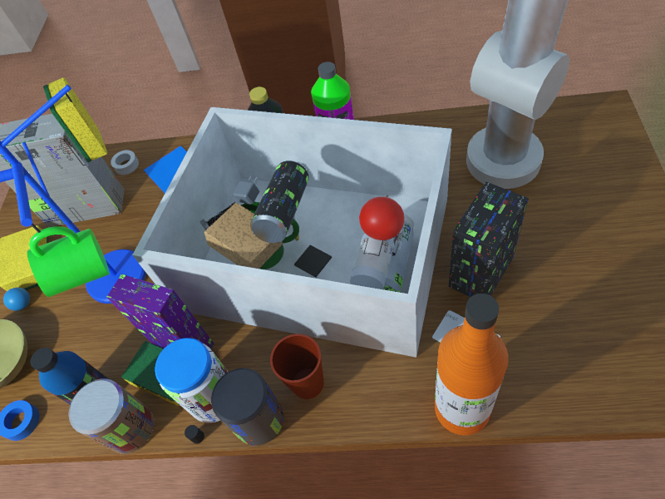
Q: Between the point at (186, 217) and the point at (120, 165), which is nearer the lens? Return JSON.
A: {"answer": "point at (186, 217)"}
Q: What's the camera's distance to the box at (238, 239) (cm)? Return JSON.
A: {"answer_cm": 79.4}
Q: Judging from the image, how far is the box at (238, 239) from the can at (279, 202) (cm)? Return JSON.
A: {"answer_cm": 8.2}
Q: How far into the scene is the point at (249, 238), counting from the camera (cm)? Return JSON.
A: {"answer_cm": 79.6}
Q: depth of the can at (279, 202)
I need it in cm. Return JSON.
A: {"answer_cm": 77.3}
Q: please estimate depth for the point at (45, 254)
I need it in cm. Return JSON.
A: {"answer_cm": 70.0}
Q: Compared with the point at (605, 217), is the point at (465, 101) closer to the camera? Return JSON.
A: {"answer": false}
